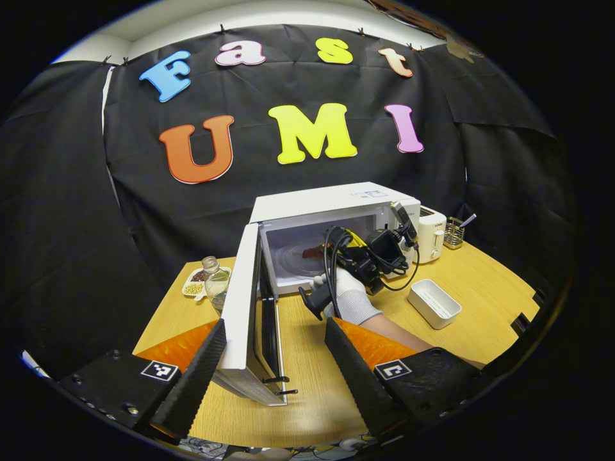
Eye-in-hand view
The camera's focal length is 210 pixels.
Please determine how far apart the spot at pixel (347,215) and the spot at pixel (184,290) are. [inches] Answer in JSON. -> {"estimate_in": 20.1}
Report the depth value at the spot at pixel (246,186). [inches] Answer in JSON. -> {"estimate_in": 29.2}
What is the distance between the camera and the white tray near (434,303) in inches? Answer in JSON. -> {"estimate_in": 16.0}
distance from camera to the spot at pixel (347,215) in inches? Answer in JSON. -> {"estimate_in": 17.0}
